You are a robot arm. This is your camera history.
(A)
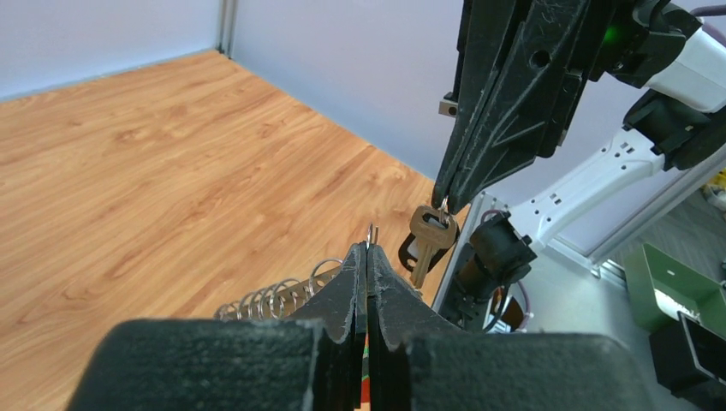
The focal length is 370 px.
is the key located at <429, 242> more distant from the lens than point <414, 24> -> no
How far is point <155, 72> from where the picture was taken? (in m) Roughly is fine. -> 0.73 metres
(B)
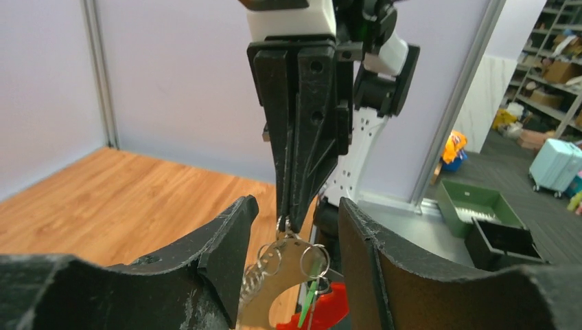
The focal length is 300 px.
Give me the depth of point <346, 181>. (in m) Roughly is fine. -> 0.57 metres
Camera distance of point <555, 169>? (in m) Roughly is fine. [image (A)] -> 0.77 metres
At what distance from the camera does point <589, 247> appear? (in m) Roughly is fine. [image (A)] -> 0.81 metres
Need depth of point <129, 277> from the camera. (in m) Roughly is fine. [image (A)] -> 0.43 metres
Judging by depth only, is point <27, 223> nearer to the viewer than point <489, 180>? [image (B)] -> yes
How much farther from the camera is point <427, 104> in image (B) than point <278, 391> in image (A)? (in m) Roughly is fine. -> 0.75 metres
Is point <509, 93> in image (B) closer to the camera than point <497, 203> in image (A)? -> no
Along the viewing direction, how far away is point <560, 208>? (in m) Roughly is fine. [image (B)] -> 2.78 metres
